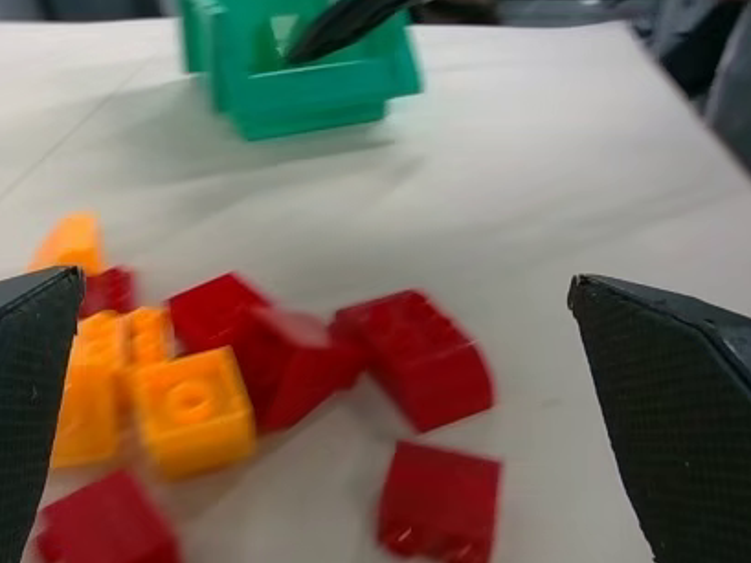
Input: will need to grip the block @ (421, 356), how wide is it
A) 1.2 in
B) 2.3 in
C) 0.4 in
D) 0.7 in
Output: A
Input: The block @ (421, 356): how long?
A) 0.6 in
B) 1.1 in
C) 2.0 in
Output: C
